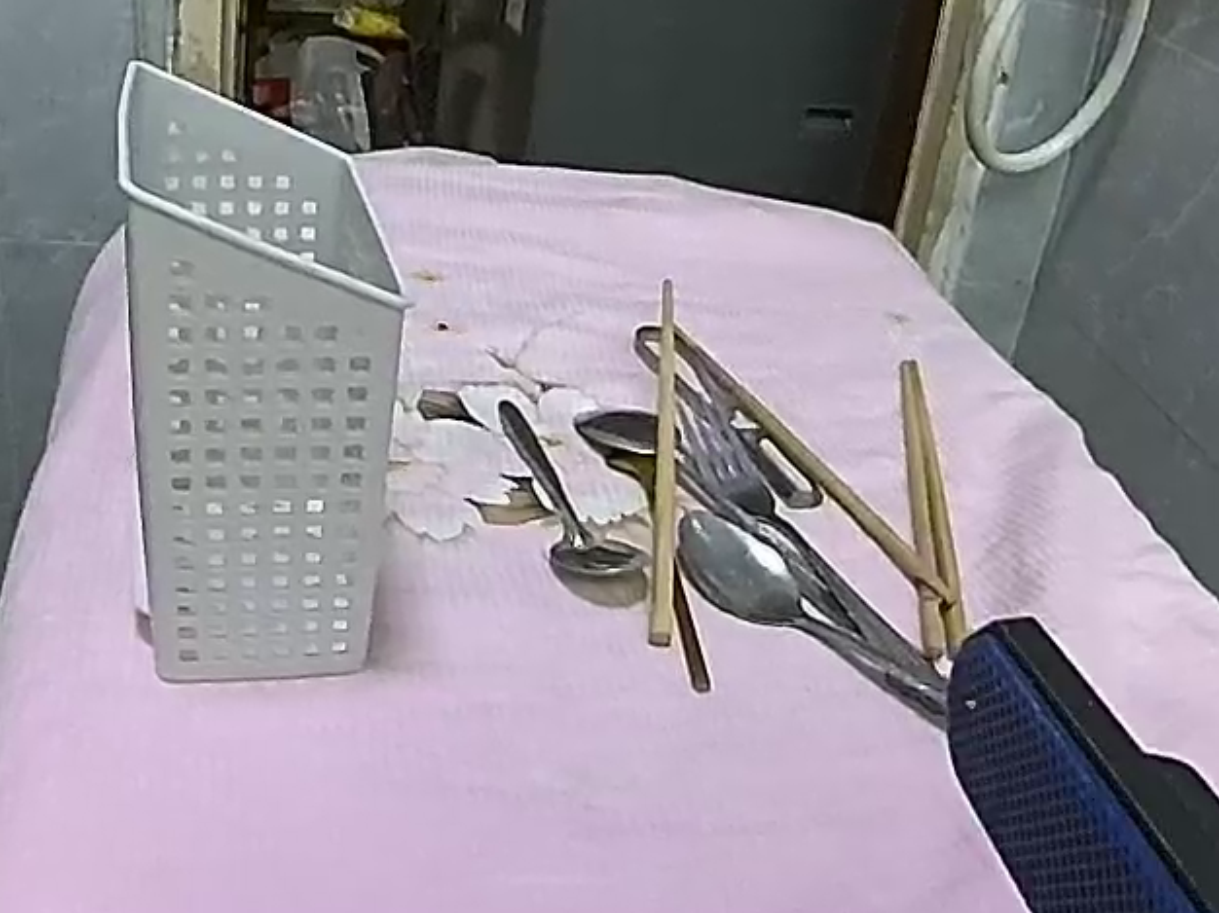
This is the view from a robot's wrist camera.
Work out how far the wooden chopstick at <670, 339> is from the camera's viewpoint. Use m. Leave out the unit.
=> 0.583
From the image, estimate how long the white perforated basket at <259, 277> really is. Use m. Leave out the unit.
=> 0.186
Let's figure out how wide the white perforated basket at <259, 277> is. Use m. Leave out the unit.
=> 0.071
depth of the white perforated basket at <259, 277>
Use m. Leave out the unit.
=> 0.305
